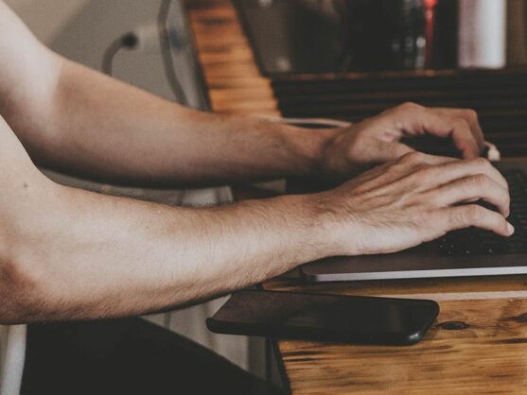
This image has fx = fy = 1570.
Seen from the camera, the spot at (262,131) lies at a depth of 127.7 centimeters.
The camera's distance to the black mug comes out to 165.3 centimeters.
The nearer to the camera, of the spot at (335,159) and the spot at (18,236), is the spot at (18,236).
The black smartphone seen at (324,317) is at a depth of 98.6 centimeters.
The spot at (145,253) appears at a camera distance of 101.9 centimeters.
